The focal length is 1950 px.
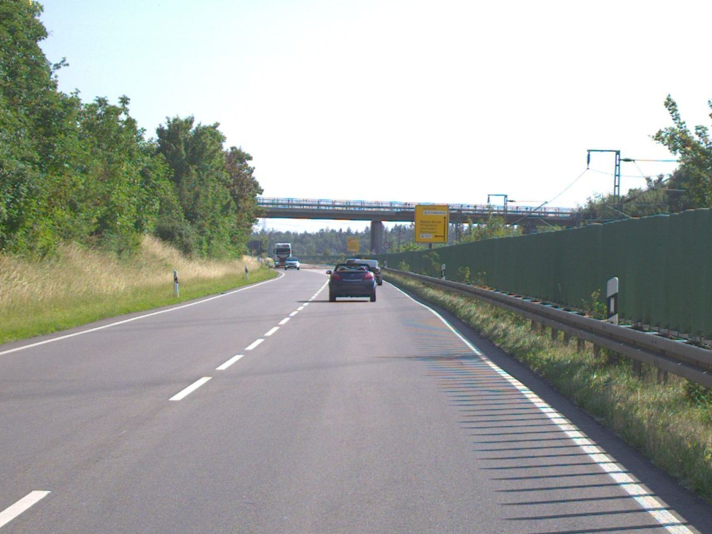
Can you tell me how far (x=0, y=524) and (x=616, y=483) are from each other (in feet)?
14.1

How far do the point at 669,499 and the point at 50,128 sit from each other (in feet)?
159

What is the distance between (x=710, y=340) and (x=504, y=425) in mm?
2370

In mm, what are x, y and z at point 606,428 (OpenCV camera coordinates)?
(2234, 1431, 17339)

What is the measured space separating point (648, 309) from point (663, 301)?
1320 mm

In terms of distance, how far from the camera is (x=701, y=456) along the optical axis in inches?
549

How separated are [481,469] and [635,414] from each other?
387 centimetres

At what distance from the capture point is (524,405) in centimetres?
1973

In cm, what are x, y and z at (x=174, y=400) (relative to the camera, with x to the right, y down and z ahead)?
(-186, 136, 1998)

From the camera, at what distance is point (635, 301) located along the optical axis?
72.9 ft

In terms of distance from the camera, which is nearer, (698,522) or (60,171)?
(698,522)

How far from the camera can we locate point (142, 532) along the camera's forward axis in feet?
34.7

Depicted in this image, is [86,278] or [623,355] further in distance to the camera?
[86,278]

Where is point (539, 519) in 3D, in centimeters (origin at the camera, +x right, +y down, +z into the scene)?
(107, 146, 1130)

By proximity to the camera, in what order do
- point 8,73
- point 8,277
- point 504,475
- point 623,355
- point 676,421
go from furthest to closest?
point 8,73
point 8,277
point 623,355
point 676,421
point 504,475

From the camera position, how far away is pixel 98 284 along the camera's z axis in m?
58.6

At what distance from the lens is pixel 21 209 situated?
55.5m

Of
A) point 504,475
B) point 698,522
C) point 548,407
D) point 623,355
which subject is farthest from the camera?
point 623,355

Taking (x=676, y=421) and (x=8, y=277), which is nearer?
(x=676, y=421)

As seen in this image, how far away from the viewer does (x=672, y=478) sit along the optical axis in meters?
13.4

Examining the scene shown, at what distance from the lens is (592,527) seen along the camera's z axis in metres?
11.0

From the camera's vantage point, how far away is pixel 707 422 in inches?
672

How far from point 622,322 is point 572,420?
21.5 ft
